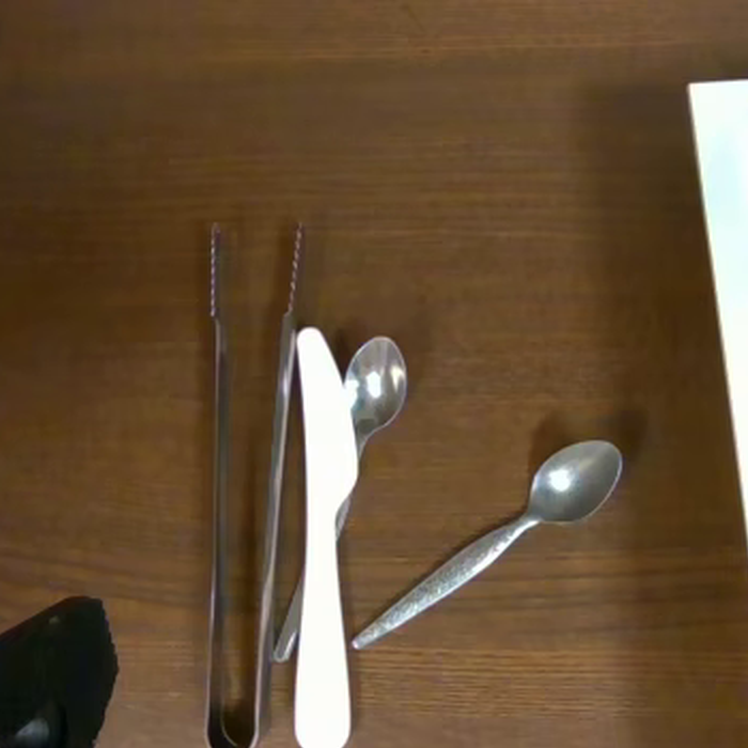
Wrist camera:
- In the wrist camera image, does the spoon @ (578, 473) need to be moved right or left to be at the white plastic utensil @ (330, 441)?
- Left
- Would a 30 cm forward shift leave the gripper's fingertips beyond the white plastic utensil @ (330, 441)? (yes/no)
- Yes
